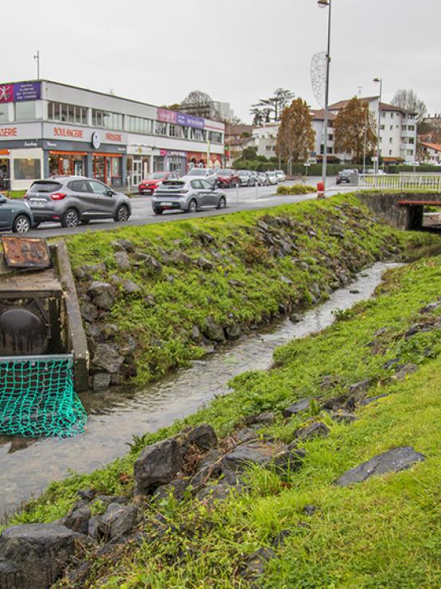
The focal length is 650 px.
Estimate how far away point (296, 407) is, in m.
7.789
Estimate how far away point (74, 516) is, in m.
5.971
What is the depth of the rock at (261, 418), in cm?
800.8
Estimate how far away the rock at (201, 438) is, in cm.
671.1
